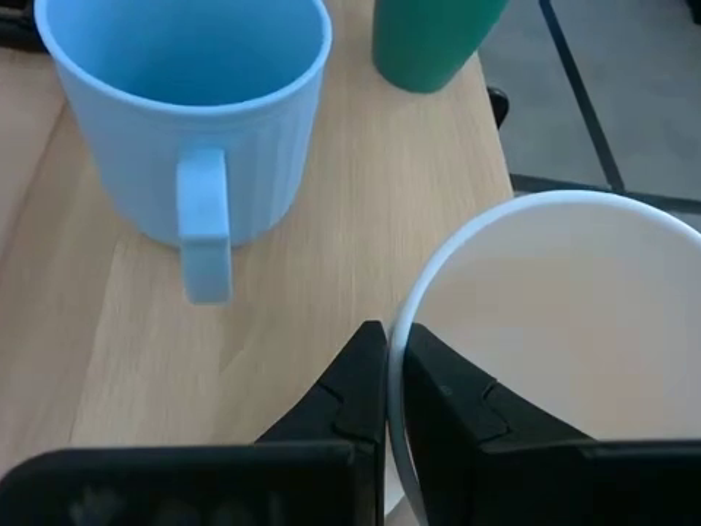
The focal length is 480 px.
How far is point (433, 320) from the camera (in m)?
0.135
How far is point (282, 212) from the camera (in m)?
0.203
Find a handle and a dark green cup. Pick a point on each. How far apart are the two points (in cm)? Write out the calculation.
Handle: at (202, 165), depth ~ 13.2 cm
Dark green cup: at (428, 31), depth ~ 25.0 cm
Difference across the image ~ 12.5 cm
Depth difference = 25.0 - 13.2 = 11.8 cm
Straight-line distance = sqrt(difference across the image**2 + depth difference**2) = sqrt(12.5**2 + 11.8**2) = 17.2 cm
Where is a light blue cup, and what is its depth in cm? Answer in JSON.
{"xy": [192, 73], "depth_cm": 19.8}
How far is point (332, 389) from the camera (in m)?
0.072
